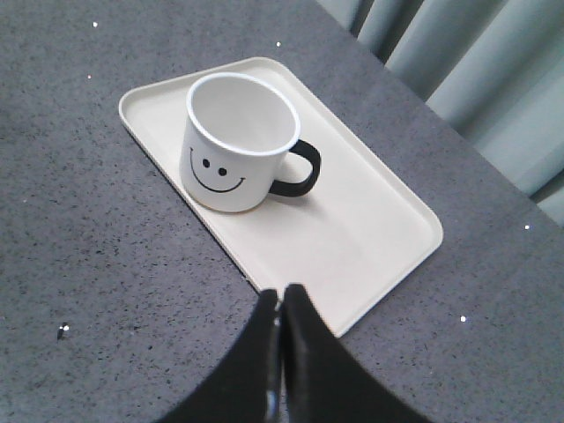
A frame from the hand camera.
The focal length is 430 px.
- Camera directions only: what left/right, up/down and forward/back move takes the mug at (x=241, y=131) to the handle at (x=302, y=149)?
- Right 5.5 centimeters, down 2.2 centimeters, back 4.2 centimeters.
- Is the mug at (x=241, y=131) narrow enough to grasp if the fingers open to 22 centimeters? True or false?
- True.
